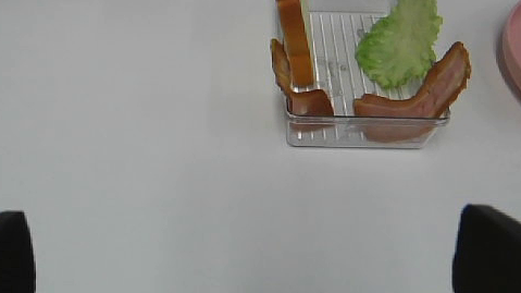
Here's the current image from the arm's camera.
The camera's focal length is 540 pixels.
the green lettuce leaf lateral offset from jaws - 14.9 centimeters to the right
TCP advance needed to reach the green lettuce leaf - 39.1 centimeters
